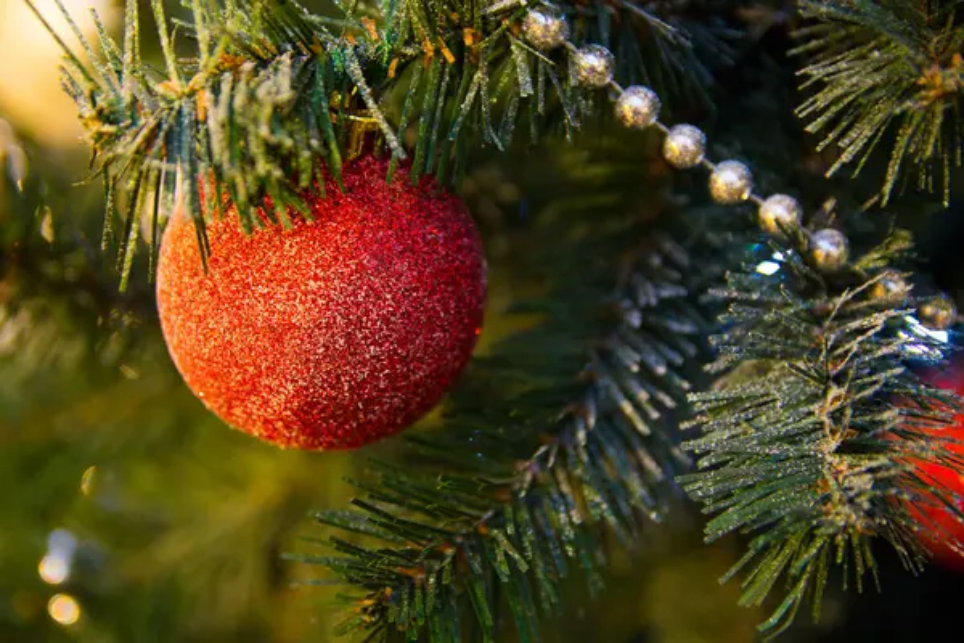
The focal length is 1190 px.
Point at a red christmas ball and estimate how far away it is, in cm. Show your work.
Location: (328, 312)
Edge pixels: (171, 354), (482, 267)
Apparent size = sqrt((482 - 171)^2 + (354 - 267)^2) = 323 px
Physical size: about 6.0 cm
Distance = focal length * physical size / apparent size = 1190 * 6.0 / 323 = 22.1 cm
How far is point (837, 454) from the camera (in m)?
0.206
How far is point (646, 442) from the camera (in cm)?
25.5
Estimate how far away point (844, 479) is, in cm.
20.2
